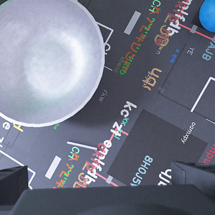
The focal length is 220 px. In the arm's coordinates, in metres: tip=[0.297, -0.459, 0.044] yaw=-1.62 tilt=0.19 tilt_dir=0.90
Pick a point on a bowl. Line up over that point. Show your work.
Bowl: pixel (38, 60)
Spot straight below the gripper: (107, 152)
Offset right in the image ~ -0.078 m
Offset up in the image ~ 0.109 m
Image right, in the arm's axes = (cos(yaw), sin(yaw)) = (cos(-1.62), sin(-1.62)) = (-0.049, -0.999)
Image up, in the arm's axes = (-sin(yaw), cos(yaw)) = (0.999, -0.049)
Move = offset right * image right + offset up * image up = -0.078 * (-0.049, -0.999) + 0.109 * (0.999, -0.049) = (0.113, 0.073) m
Target = tip + move = (0.297, -0.459) + (0.113, 0.073) = (0.410, -0.386) m
Distance to move = sqrt(0.113**2 + 0.073**2) = 0.135 m
Lined up before the move (within 0.02 m)? 0.135 >= 0.02, so no
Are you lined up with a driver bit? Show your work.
Driver bit: pixel (82, 145)
Spot straight below the gripper: (107, 152)
Offset right in the image ~ -0.028 m
Offset up in the image ~ 0.009 m
Image right, in the arm's axes = (cos(yaw), sin(yaw)) = (cos(-1.62), sin(-1.62)) = (-0.049, -0.999)
Image up, in the arm's axes = (-sin(yaw), cos(yaw)) = (0.999, -0.049)
Move = offset right * image right + offset up * image up = -0.028 * (-0.049, -0.999) + 0.009 * (0.999, -0.049) = (0.010, 0.028) m
Target = tip + move = (0.297, -0.459) + (0.010, 0.028) = (0.307, -0.431) m
Distance to move = sqrt(0.010**2 + 0.028**2) = 0.030 m
Lined up (within 0.02 m)? 0.030 >= 0.02, so no
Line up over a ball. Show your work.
Ball: pixel (214, 15)
Spot straight below the gripper: (107, 152)
Offset right in the image ~ 0.107 m
Offset up in the image ~ 0.132 m
Image right, in the arm's axes = (cos(yaw), sin(yaw)) = (cos(-1.62), sin(-1.62)) = (-0.049, -0.999)
Image up, in the arm's axes = (-sin(yaw), cos(yaw)) = (0.999, -0.049)
Move = offset right * image right + offset up * image up = 0.107 * (-0.049, -0.999) + 0.132 * (0.999, -0.049) = (0.127, -0.113) m
Target = tip + move = (0.297, -0.459) + (0.127, -0.113) = (0.424, -0.572) m
Distance to move = sqrt(0.127**2 + (-0.113)**2) = 0.170 m
Lined up before the move (within 0.02 m)? 0.170 >= 0.02, so no
